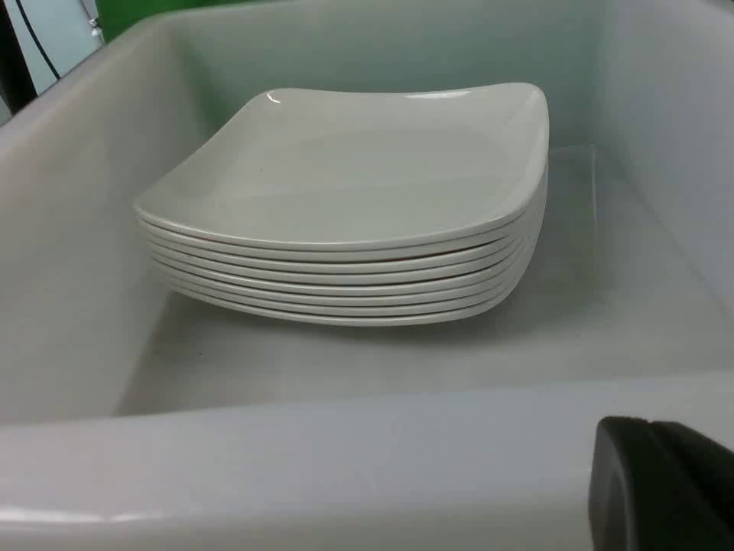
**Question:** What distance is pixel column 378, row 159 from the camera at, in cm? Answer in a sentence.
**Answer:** The image puts pixel column 378, row 159 at a depth of 47.4 cm.

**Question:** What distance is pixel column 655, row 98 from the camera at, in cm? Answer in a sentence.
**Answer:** The image puts pixel column 655, row 98 at a depth of 45.9 cm.

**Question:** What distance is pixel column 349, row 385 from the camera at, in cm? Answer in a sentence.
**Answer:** The image puts pixel column 349, row 385 at a depth of 36.4 cm.

